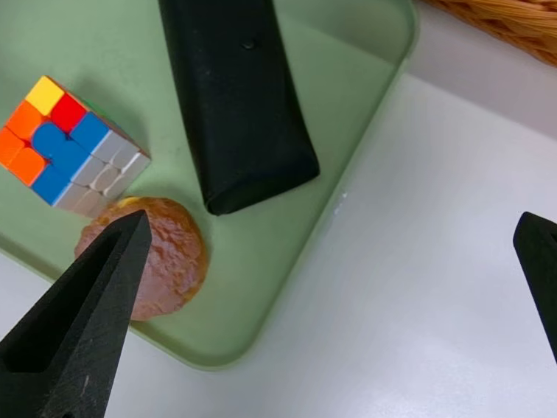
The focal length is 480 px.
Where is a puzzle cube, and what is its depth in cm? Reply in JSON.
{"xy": [68, 152], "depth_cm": 26.6}
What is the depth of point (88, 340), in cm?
8.1
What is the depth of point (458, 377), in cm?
28.5
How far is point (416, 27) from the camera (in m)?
0.296
